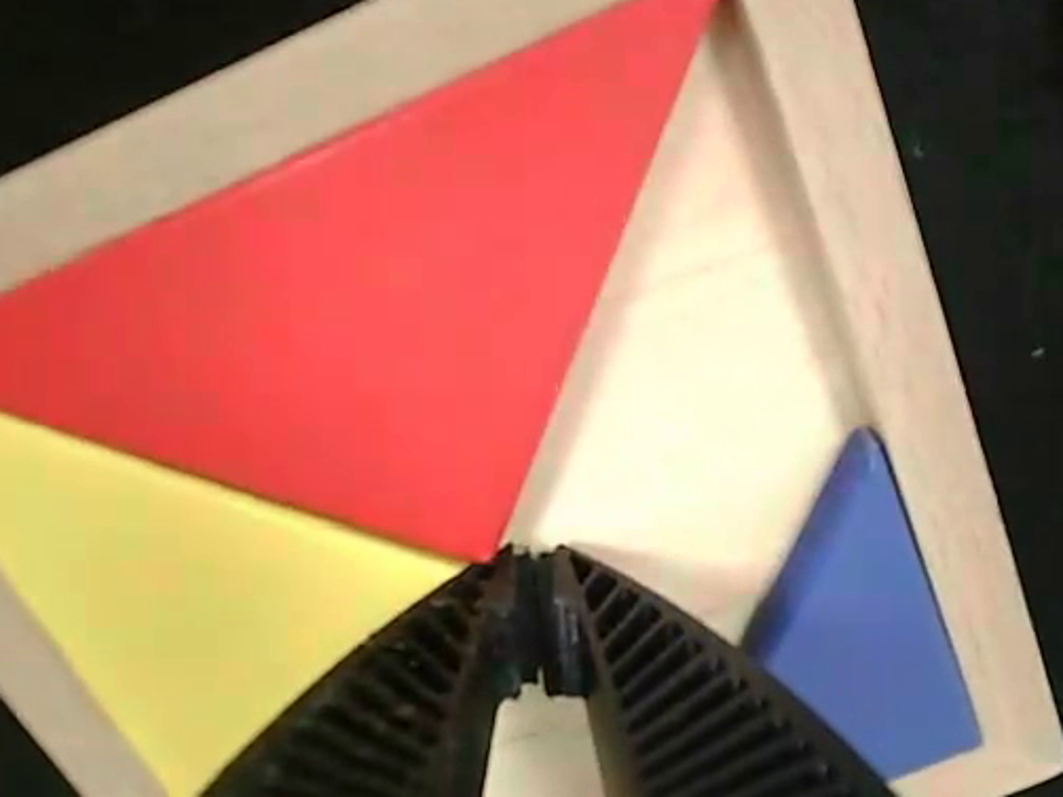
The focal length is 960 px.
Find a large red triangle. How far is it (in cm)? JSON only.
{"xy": [353, 311], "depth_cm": 11.0}
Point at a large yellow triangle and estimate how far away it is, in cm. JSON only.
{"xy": [172, 588], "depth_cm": 12.0}
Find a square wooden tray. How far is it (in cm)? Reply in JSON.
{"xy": [880, 311], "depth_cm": 11.6}
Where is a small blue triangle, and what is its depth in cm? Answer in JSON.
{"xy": [873, 614], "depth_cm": 13.0}
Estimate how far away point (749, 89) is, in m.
0.109
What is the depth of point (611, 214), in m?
0.109
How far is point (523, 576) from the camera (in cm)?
12.3
